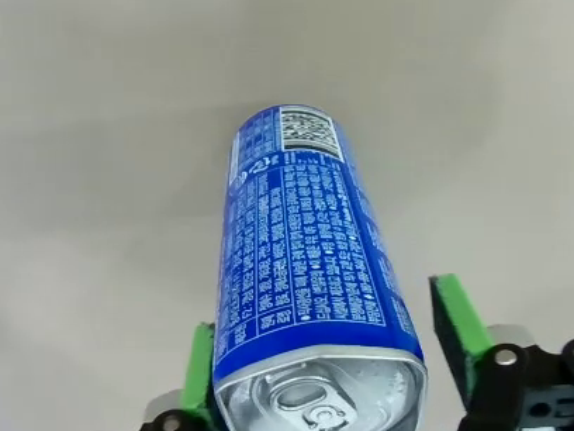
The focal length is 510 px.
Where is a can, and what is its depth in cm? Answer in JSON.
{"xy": [318, 354], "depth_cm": 9.7}
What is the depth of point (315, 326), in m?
0.103
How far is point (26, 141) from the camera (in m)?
0.215
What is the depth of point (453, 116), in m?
0.227
